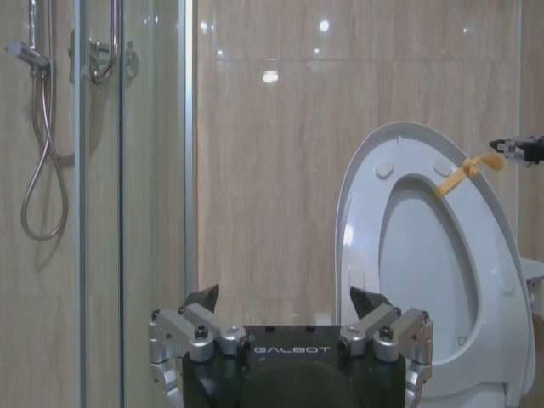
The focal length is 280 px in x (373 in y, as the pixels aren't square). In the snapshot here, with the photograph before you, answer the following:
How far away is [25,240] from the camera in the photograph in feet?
2.88

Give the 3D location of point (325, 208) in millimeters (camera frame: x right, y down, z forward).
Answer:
(177, 3, 891)

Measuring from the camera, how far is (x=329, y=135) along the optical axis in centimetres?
90.1

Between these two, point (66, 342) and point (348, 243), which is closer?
point (348, 243)

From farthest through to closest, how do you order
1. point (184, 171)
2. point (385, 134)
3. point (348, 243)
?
point (184, 171) → point (385, 134) → point (348, 243)

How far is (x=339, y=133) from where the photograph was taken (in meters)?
0.90

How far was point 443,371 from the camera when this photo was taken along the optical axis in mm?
505

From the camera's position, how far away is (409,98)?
2.931ft

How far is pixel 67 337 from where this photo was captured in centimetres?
86.8

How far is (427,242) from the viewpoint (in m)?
0.63

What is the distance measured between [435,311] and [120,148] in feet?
2.31

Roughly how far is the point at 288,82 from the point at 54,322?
943 mm

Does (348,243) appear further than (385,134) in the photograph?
No

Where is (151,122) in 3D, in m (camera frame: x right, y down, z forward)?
(-0.292, -0.155, 0.668)

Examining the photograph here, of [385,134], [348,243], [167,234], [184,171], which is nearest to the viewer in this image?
[348,243]

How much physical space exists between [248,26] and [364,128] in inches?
18.19

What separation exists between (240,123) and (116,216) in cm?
50.4

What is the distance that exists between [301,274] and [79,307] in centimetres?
60.8

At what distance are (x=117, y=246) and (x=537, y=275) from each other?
3.297 feet

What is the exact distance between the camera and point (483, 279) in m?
0.55

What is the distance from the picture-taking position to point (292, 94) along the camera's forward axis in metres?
0.91

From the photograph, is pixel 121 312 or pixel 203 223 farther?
pixel 203 223

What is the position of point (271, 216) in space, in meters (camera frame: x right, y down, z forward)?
(0.000, 0.022, 0.896)
